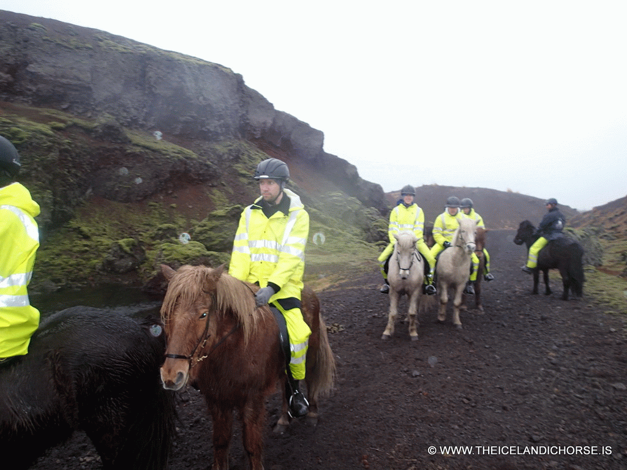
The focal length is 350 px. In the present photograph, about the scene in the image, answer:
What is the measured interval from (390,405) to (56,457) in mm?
3984

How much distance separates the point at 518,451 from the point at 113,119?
68.0 feet

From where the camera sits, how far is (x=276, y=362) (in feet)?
10.6

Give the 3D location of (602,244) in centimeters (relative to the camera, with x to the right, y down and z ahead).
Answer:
(1700, 56, 2028)

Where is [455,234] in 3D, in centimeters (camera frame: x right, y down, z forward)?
(312, -1, 757)

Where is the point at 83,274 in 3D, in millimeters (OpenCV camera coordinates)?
(-7056, 1212, 10594)

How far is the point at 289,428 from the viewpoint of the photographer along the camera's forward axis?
420 centimetres

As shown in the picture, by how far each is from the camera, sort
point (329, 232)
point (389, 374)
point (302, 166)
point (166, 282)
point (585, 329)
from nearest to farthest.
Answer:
point (166, 282) → point (389, 374) → point (585, 329) → point (329, 232) → point (302, 166)

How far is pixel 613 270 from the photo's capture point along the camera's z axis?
1375cm

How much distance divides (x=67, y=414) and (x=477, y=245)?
8.84m

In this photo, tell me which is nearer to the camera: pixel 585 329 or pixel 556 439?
pixel 556 439

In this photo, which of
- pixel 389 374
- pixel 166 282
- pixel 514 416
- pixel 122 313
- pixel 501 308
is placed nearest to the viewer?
pixel 166 282

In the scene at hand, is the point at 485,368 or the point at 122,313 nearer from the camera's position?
the point at 122,313

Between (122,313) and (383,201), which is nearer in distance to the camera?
(122,313)

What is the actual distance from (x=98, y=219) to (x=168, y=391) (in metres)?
14.0

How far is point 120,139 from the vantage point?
58.2ft

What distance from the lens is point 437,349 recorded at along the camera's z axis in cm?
629

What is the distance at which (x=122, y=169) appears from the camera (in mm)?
17016

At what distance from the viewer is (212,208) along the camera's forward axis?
19.1 metres

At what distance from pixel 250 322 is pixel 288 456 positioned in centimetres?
189

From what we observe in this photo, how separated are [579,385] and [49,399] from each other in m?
6.29

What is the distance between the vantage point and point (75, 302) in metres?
8.63

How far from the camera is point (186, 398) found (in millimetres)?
5293
